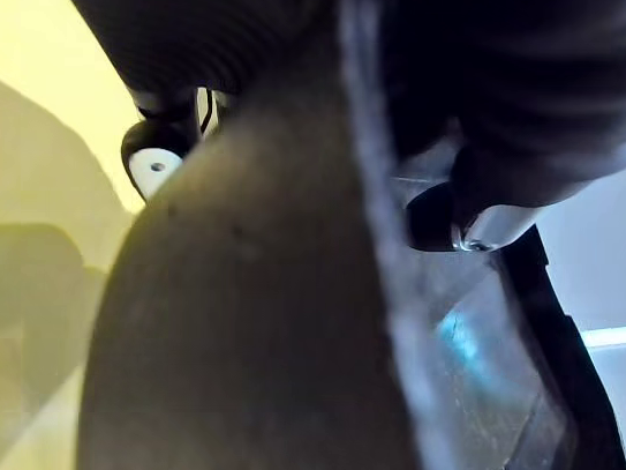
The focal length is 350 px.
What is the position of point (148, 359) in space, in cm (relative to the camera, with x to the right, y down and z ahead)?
(-3.0, 2.2, 6.3)

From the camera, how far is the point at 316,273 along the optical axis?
0.05m

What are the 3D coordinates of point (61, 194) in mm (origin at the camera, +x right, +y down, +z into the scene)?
(-89, -14, 129)

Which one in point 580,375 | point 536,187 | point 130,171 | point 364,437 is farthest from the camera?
point 580,375

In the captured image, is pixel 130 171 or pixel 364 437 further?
pixel 130 171

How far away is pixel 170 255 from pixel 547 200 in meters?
0.07

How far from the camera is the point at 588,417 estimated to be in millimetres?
141

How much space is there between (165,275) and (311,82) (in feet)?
0.14

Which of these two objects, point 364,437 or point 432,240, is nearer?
point 364,437

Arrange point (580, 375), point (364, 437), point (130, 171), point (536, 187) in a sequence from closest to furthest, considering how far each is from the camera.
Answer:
point (364, 437)
point (536, 187)
point (130, 171)
point (580, 375)

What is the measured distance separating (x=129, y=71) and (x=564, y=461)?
19.1cm

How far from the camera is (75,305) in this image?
0.403 ft

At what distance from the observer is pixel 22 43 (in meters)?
0.12

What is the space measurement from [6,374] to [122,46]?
108 millimetres

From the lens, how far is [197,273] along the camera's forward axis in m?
0.06

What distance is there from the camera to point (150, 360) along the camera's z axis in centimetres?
6.2

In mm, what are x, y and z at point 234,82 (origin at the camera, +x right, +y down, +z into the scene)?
(-16, -30, 73)

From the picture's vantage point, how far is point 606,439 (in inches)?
5.33

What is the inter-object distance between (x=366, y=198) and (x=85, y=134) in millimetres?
122

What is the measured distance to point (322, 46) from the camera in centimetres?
6.1

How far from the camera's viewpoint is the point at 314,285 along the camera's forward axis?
53 millimetres

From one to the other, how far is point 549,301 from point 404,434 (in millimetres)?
161

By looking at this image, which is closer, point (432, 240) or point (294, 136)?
point (294, 136)
